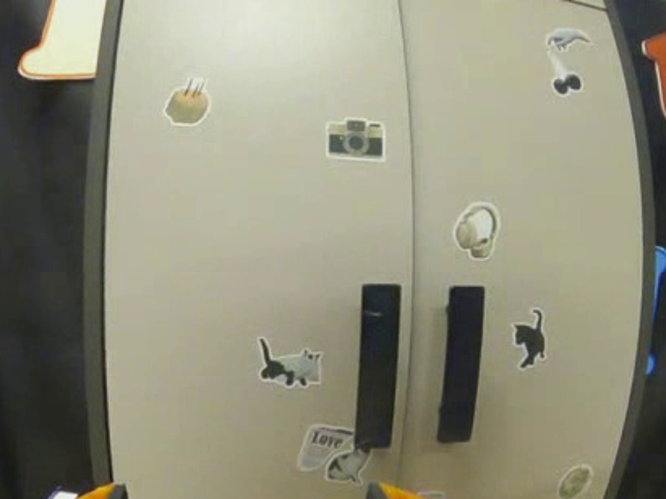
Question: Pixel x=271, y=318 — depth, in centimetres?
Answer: 38.1 cm

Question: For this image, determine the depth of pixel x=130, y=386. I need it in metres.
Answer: 0.367 m

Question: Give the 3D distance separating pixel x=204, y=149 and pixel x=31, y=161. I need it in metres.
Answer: 0.478 m

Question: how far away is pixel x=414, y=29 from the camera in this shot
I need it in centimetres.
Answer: 41.0 cm

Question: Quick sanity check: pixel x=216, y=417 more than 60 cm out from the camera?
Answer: No

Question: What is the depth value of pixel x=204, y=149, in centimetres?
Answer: 38.1 cm

